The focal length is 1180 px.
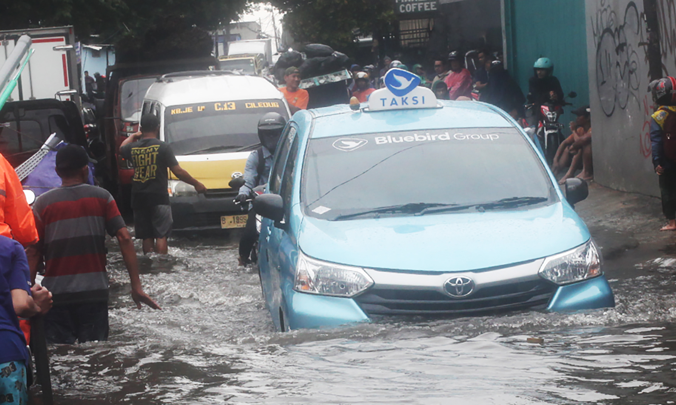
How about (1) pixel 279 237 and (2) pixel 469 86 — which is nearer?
(1) pixel 279 237

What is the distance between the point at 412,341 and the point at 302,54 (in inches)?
620

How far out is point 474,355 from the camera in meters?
6.21

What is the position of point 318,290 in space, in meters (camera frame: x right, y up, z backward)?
(-0.11, -0.50, -6.66)

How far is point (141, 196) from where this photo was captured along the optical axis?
1261 centimetres

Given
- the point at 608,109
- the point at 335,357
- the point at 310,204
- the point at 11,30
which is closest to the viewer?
the point at 335,357

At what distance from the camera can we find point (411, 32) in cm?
3374

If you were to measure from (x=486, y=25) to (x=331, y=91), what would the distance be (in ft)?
25.7

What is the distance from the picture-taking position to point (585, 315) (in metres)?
6.74

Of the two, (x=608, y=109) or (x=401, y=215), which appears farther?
(x=608, y=109)

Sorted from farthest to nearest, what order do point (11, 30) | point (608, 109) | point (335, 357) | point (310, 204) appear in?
point (11, 30) → point (608, 109) → point (310, 204) → point (335, 357)

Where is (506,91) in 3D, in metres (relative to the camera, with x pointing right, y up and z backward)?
(2.91, 1.93, -20.73)

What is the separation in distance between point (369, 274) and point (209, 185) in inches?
324

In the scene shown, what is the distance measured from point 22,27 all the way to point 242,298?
63.4 ft

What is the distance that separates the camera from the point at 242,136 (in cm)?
1550

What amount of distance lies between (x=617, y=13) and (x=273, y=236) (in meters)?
9.32

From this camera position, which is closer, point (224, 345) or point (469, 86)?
point (224, 345)

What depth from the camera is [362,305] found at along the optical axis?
6.53 meters

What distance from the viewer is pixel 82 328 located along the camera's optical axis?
23.6 feet

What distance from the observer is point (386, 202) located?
7373 mm

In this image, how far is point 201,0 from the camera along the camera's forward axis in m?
40.0

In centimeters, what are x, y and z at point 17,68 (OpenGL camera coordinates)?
(-285, 120, -1038)

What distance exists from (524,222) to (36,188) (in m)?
4.71
